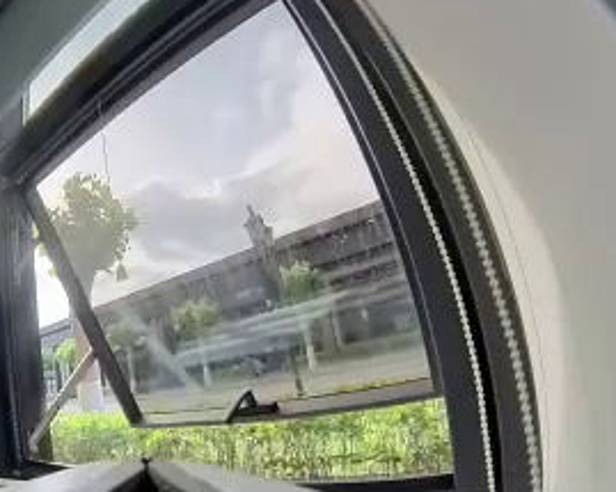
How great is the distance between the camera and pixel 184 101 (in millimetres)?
641

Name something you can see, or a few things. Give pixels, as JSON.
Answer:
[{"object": "chain", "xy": [504, 330]}]

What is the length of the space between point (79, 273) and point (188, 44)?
56.5cm

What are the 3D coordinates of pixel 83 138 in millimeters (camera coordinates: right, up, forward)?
(-473, 263, 653)

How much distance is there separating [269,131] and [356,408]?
543mm

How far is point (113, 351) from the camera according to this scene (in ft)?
2.437

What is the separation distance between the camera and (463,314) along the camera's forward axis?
327 mm

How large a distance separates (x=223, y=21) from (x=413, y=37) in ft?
1.262

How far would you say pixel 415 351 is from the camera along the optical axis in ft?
2.165

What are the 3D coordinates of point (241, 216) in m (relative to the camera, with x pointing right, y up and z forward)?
(-0.118, 0.056, 0.640)

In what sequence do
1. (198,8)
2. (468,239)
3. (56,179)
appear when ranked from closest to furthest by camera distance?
(468,239)
(198,8)
(56,179)

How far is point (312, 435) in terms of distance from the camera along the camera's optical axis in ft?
2.240

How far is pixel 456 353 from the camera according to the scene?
1.072ft

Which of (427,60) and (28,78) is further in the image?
(28,78)

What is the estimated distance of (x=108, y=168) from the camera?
0.672 m

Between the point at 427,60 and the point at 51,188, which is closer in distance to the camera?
the point at 427,60

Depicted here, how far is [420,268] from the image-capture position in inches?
13.71

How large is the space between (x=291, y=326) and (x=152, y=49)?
1.931ft
